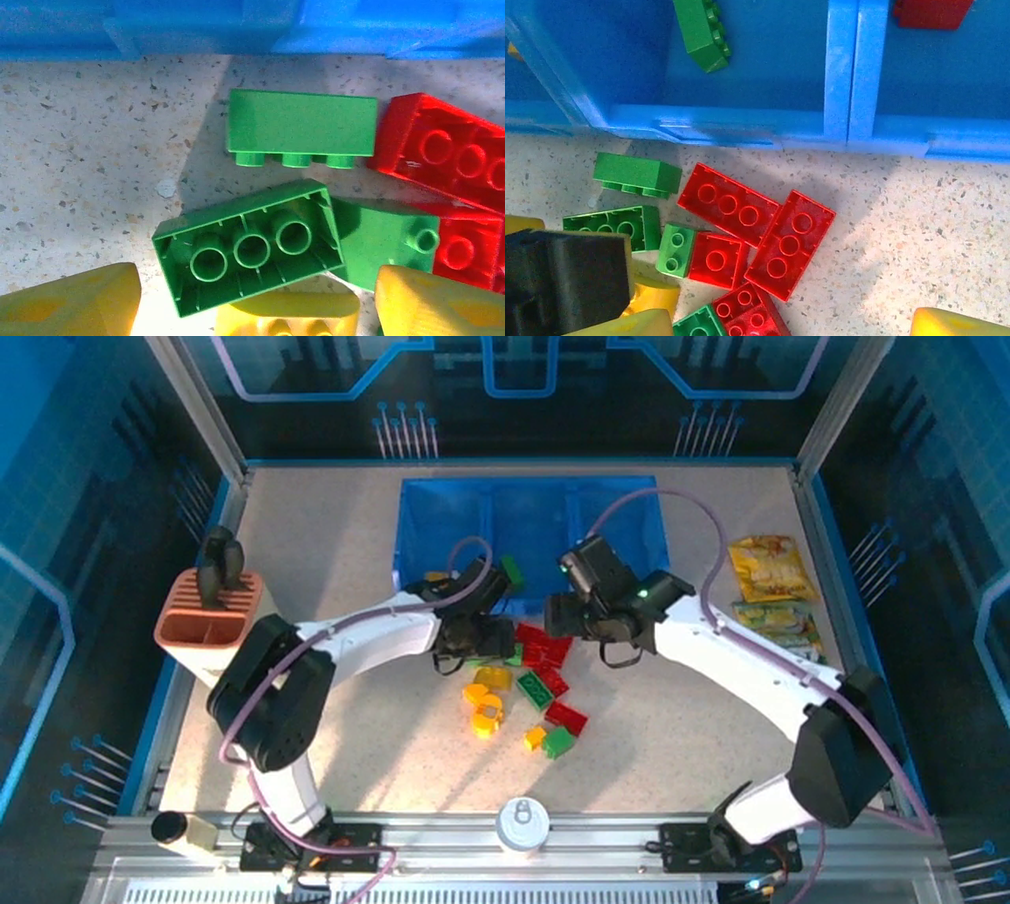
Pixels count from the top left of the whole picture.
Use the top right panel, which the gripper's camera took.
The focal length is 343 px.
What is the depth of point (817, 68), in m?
0.24
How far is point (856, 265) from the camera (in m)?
0.23
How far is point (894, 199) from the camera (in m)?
0.23
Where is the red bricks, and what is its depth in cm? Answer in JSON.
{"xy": [789, 243], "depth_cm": 21.5}
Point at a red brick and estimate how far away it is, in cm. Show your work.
Position in the image: (933, 4)
Endpoints: (894, 8), (970, 8)
Apparent size = 970 - 894 = 76 px
Real size ≈ 4.5 cm
Depth = focal length · real size / apparent size = 343 · 4.5 / 76 = 20.3 cm
